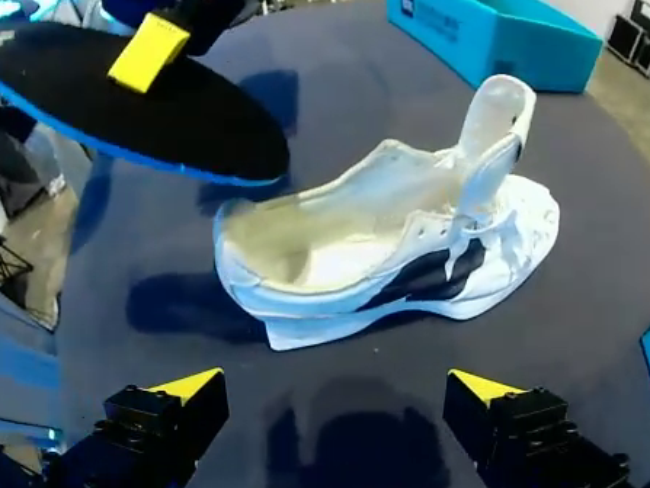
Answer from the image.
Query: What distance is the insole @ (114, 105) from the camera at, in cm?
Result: 8.9 cm
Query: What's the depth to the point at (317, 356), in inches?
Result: 9.0 in
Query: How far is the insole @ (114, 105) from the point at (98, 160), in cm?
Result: 46.0 cm
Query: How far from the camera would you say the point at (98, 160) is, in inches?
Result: 16.2 in
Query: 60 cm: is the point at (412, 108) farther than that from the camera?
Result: no
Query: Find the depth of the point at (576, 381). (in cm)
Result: 18.5 cm
